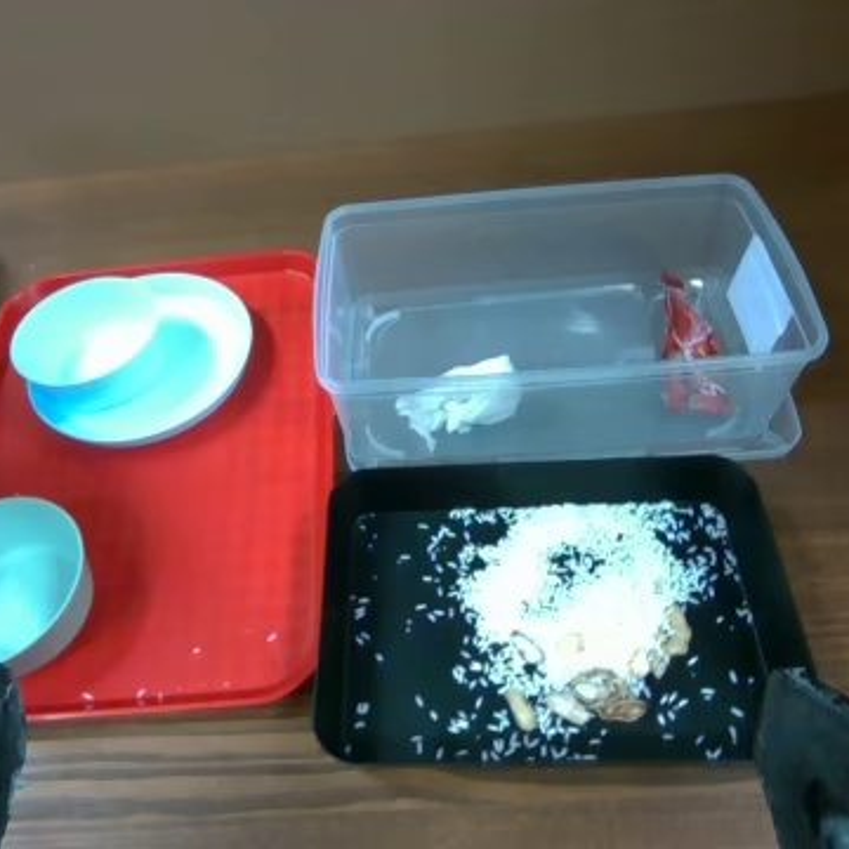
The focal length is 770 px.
1. which way to nudge the arm for the tissue, left or right
Reply in plain English.
Right.
2. From this vantage point, how far off is the tissue? Round it. Reply in plain English.
51 cm, roughly.
